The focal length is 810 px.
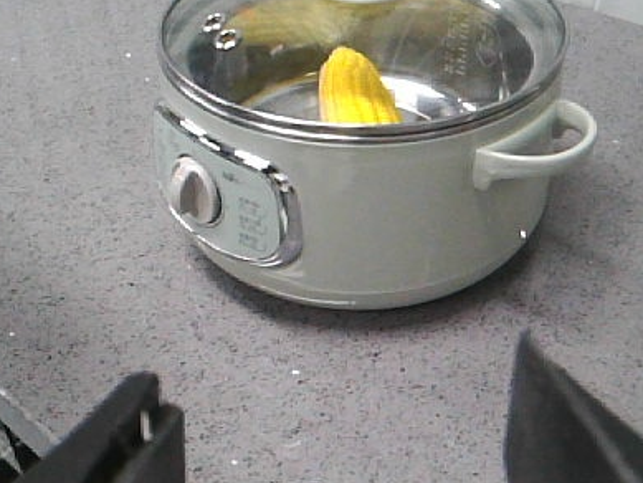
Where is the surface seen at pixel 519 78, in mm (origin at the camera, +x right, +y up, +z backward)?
(114, 93, -464)

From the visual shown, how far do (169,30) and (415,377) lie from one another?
246 millimetres

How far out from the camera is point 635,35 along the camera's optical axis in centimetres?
74.6

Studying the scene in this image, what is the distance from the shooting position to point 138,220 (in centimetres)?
55.7

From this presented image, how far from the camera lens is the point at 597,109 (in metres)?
0.652

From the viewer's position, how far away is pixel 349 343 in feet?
1.541

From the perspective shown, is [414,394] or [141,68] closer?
[414,394]

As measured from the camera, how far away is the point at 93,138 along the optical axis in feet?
2.078

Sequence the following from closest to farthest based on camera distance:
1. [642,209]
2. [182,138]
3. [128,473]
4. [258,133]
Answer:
[128,473]
[258,133]
[182,138]
[642,209]

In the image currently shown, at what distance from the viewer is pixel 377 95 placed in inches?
19.83

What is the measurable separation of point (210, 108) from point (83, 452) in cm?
34.0

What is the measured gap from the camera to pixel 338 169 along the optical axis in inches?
15.66

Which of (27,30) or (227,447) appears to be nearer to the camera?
(227,447)

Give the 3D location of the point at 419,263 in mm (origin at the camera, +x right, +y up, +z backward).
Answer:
(53, -12, -439)

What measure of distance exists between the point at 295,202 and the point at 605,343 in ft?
0.651

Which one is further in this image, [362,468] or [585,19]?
[585,19]

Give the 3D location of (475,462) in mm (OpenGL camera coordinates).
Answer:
(76, -109, -409)

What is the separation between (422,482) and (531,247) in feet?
0.629

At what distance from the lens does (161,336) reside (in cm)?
47.6

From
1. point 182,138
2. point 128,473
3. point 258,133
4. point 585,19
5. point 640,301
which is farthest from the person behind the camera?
point 585,19

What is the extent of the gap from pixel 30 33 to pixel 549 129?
53.8 cm

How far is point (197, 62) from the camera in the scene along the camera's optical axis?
0.488 meters

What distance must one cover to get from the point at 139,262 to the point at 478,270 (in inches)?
8.48
